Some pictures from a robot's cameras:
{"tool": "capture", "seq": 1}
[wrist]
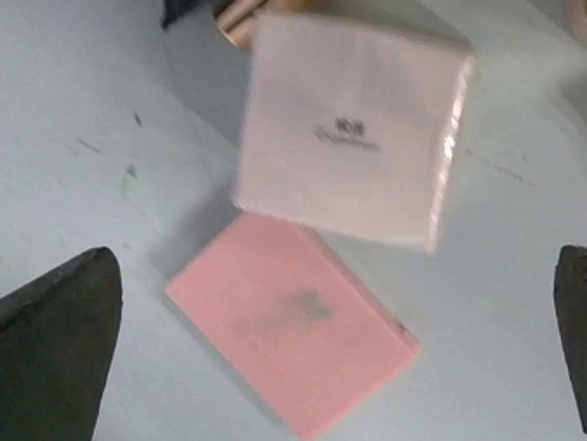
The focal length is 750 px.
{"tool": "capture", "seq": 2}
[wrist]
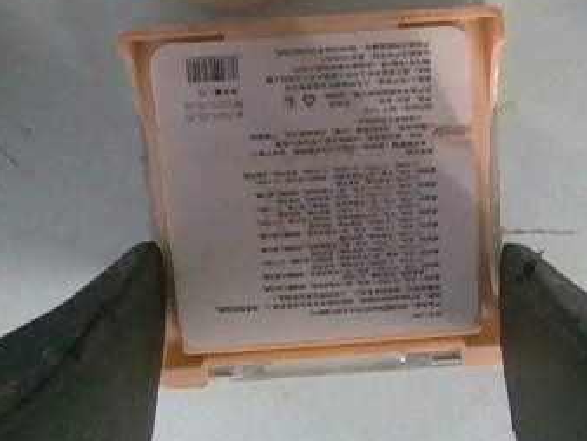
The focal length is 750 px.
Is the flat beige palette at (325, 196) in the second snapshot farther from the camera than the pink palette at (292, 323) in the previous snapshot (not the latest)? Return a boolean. false
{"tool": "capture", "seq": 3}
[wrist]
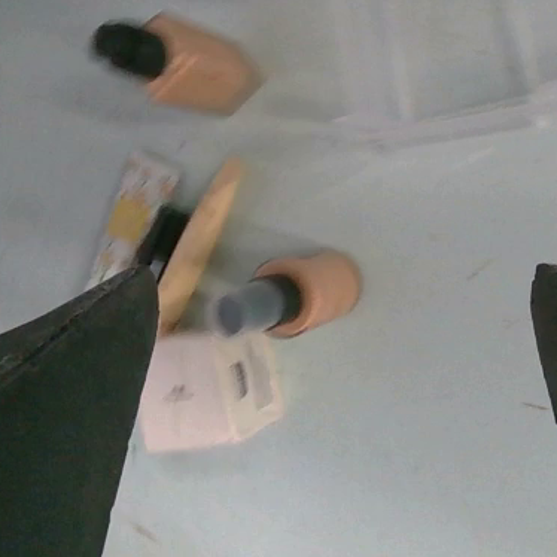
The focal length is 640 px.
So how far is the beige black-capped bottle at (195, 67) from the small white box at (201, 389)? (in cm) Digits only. 15.4
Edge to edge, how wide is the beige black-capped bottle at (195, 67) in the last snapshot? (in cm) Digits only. 4.2
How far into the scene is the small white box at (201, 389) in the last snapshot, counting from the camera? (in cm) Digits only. 31.0
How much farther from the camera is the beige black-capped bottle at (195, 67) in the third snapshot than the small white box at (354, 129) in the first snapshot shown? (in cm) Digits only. 10.1
